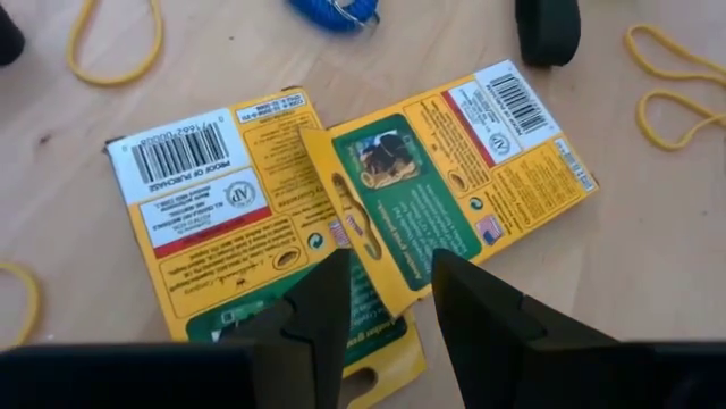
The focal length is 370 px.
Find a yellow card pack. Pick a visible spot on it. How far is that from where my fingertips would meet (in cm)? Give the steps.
Where the fingertips would meet: pixel (396, 266), depth ≈ 10.9 cm
Yellow card pack: pixel (452, 170), depth ≈ 14.6 cm
Ahead = object depth - fingertip depth = 14.6 - 10.9 = 3.7 cm
Right of the fingertips ≈ 2.5 cm
Down from the fingertips ≈ -3.1 cm
Straight-line distance = √(ahead² + right² + down²) = √(3.7² + 2.5² + (-3.1)²) = 5.4 cm
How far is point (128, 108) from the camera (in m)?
0.14
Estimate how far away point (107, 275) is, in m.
0.12
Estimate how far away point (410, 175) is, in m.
0.14
